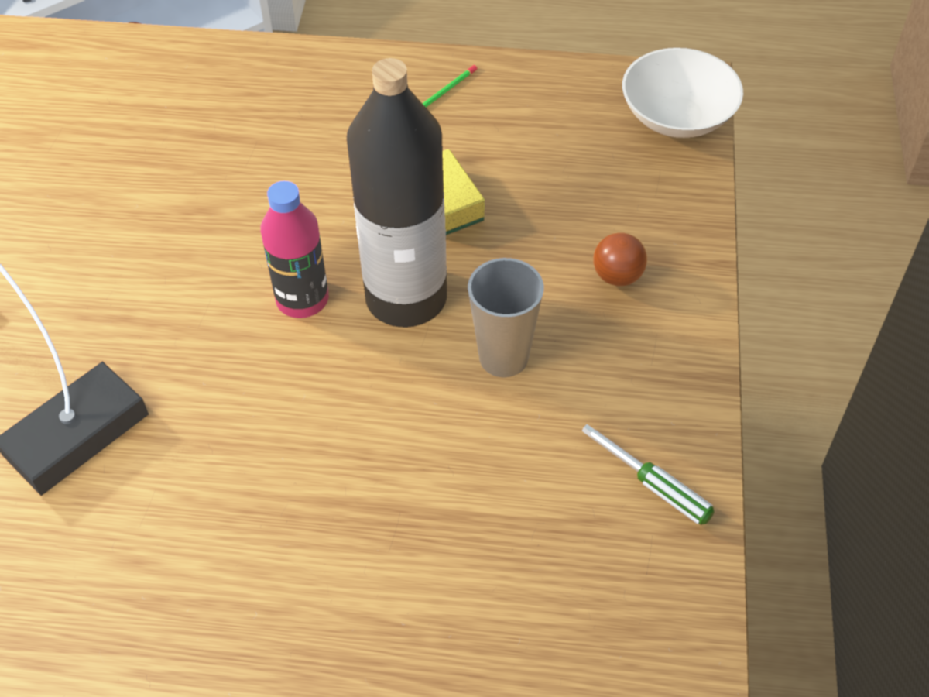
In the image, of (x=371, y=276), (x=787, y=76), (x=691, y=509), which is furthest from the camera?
(x=787, y=76)

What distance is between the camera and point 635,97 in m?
1.480

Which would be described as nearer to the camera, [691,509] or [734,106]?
[691,509]

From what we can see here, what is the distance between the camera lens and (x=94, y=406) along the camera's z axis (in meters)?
1.206

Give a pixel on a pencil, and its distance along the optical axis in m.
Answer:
(450, 85), 1.510 m

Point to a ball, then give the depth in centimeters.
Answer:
[620, 259], 128.8 centimeters

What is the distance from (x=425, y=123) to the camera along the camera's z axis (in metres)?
1.114

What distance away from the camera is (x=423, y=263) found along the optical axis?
1228 mm

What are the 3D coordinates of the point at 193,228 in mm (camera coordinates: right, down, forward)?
(-303, -134, 1386)

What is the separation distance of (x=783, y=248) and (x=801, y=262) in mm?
49

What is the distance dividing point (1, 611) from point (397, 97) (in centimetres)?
57.9

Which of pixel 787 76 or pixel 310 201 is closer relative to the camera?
pixel 310 201

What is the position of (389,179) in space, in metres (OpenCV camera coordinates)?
(-0.068, -0.153, 1.123)

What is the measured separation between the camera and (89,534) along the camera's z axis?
1161 mm

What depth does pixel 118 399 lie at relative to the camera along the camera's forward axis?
1.211m

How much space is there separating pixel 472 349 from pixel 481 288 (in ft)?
0.293

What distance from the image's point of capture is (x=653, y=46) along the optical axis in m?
2.970

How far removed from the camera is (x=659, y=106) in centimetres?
149.0

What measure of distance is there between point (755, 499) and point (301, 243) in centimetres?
128.4
